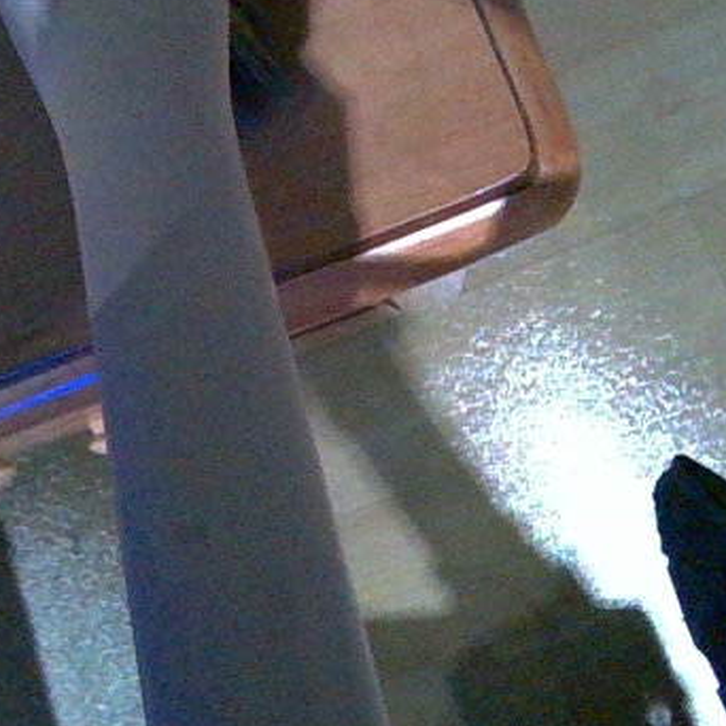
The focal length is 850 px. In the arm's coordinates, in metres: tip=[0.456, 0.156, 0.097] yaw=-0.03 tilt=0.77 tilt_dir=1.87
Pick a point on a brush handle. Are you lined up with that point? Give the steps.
Brush handle: pixel (177, 332)
Spot straight below the gripper: (304, 488)
Gap right in the image ~ -0.014 m
Gap up in the image ~ 0.018 m
Image right, in the arm's axes = (cos(yaw), sin(yaw)) = (cos(-0.03), sin(-0.03)) = (1.000, -0.030)
Image up, in the arm's axes = (-sin(yaw), cos(yaw)) = (0.030, 1.000)
Move = gap right * image right + gap up * image up = -0.014 * (1.000, -0.030) + 0.018 * (0.030, 1.000) = (-0.013, 0.018) m
New position = tip + move = (0.456, 0.156) + (-0.013, 0.018) = (0.443, 0.174) m
Length of the move = sqrt((-0.013)**2 + 0.018**2) = 0.022 m
Lined up (within 0.02 m)? 0.022 >= 0.02, so no
